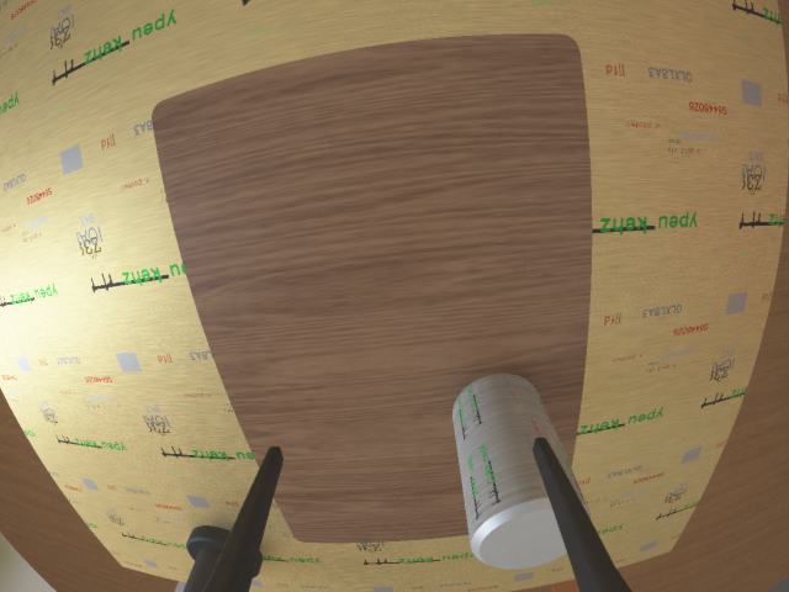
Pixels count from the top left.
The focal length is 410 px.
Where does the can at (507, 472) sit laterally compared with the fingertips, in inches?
2.1 inches right.
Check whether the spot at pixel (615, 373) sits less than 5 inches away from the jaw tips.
No
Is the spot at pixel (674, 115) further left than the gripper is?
No
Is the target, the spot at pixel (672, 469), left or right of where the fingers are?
Right!
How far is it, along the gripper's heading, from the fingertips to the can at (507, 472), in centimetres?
Estimated 3.2 centimetres.
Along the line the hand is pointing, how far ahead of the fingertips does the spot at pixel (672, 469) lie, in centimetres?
Roughly 12.2 centimetres ahead of the tips.
